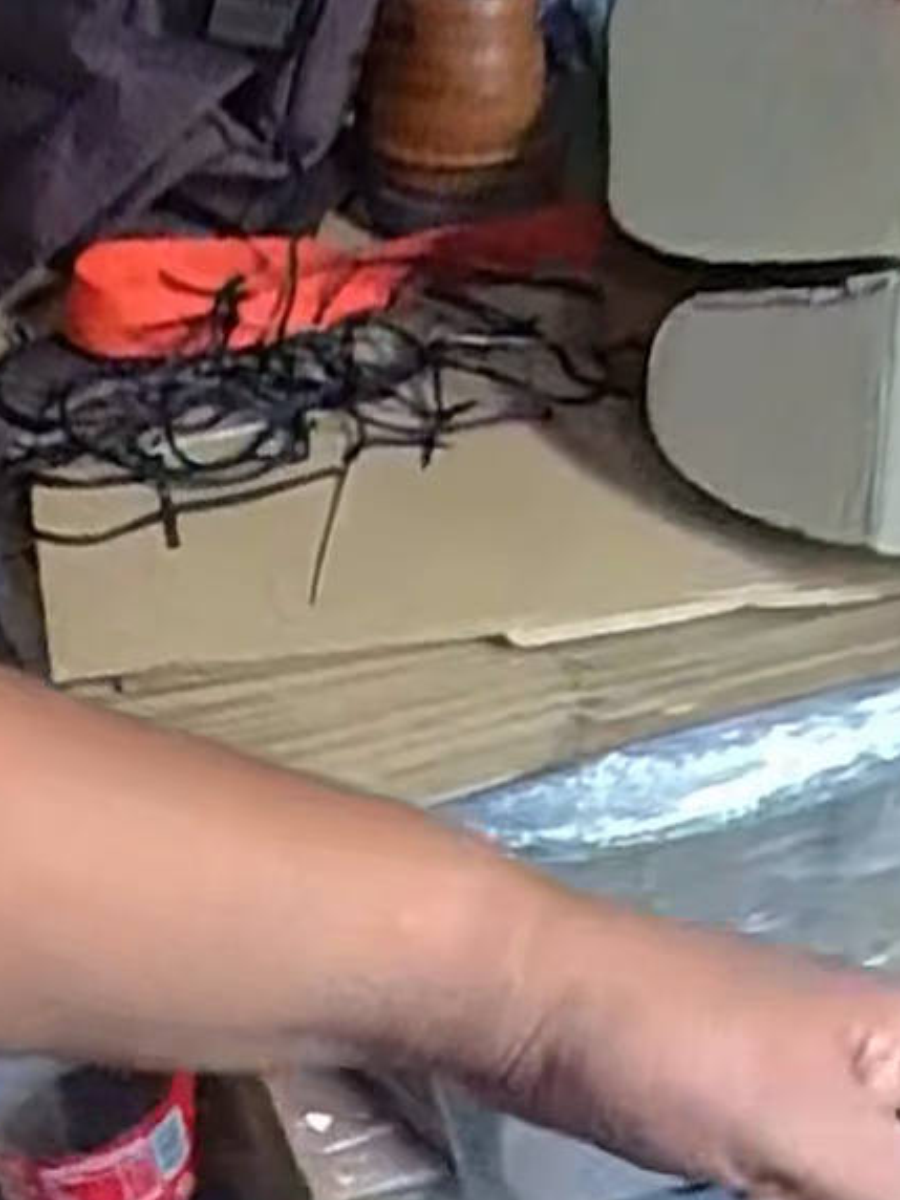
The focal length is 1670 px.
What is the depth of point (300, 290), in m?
0.496
